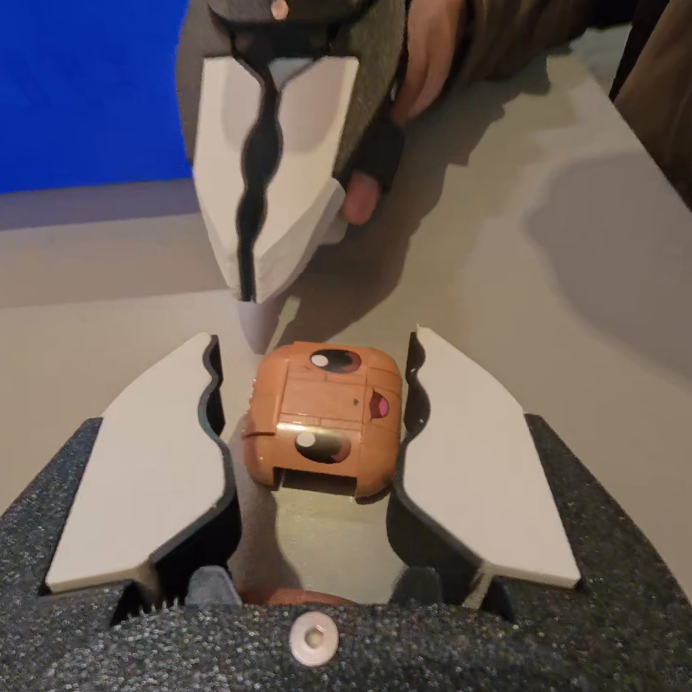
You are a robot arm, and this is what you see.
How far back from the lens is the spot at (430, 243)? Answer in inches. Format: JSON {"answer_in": 9.1}
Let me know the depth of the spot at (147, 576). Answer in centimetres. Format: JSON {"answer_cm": 5.8}
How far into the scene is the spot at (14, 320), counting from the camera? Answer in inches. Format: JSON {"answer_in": 7.7}
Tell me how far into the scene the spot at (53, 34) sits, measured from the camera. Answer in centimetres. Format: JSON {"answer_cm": 17.4}
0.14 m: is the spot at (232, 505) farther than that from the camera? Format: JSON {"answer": false}
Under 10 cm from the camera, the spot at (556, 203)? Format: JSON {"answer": false}
